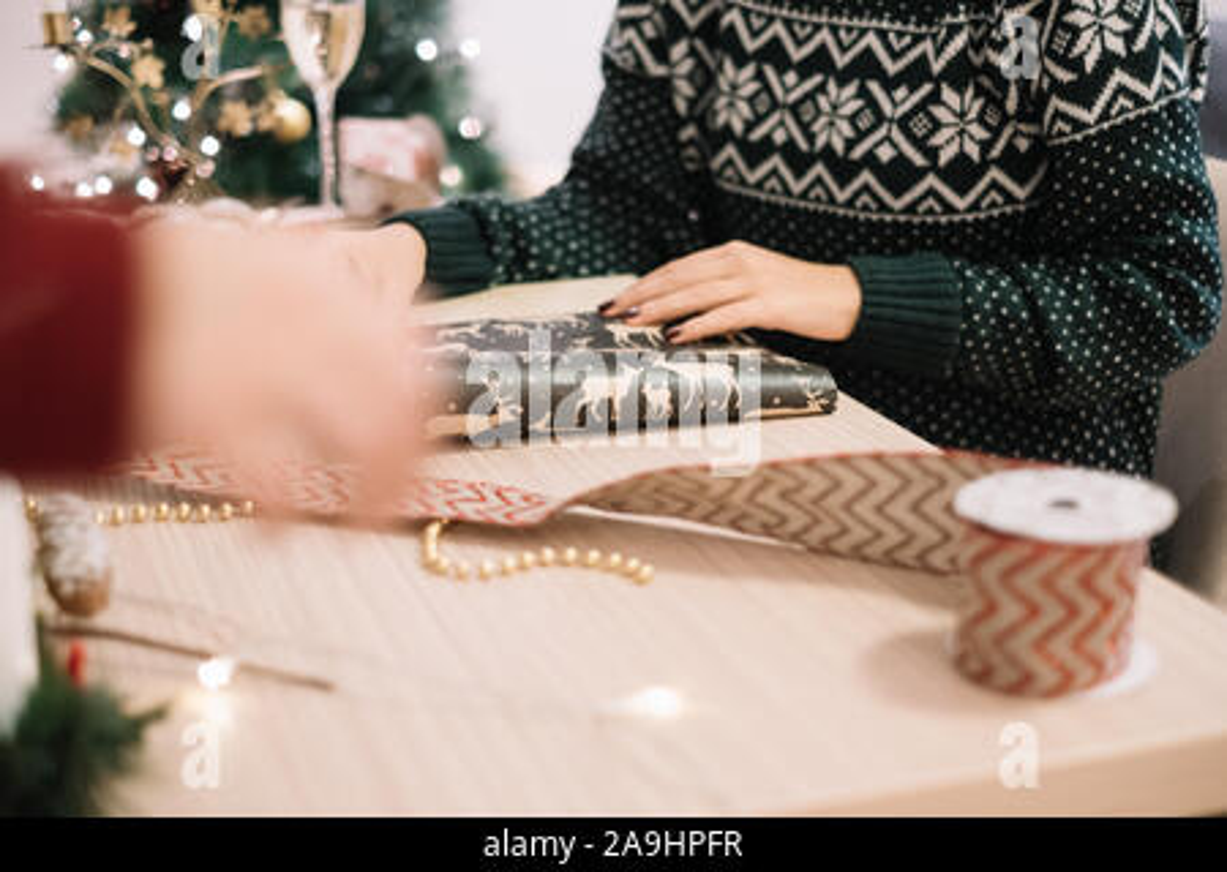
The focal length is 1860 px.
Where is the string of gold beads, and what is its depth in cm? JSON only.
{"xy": [530, 559], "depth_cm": 84.3}
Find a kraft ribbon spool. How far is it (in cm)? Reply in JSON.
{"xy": [1053, 576], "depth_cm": 71.7}
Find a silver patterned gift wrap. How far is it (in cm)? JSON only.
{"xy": [609, 380], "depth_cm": 100.0}
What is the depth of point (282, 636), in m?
0.78
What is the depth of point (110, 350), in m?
0.60
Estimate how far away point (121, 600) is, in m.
0.81
